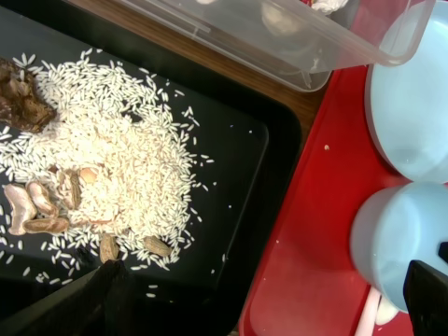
**In which lateral direction, left or right, does the black tray at (201, 297) sit relative to the gripper? Answer in JSON.**
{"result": "left"}

**I need to center on the plate at (431, 96). Shift left or right? Answer in JSON.**
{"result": "right"}

**Where does the red tray at (309, 290) lie vertically with respect to the gripper's line of approach, according to the wrist camera in m? Answer in JSON. Use signs: + is up.**
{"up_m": -0.164}

**Before grasping the red tray at (309, 290), does the gripper need to go left? Answer in JSON.**
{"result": false}

**How far ahead of the fingertips, along the approach axis, is the black tray at (201, 297) in m? Answer in JSON.**
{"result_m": 0.108}

**To have my jaws aim straight at the black tray at (201, 297), which way in my camera view: up or down? Answer in JSON.**
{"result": "down"}

**Along the tool's pointing axis, how far past the tip is the plate at (431, 96) in m? Answer in JSON.**
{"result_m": 0.260}

**how far in front of the tool tip is the red tray at (309, 290), along the approach
Answer in m. Answer in JSON.**
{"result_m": 0.142}

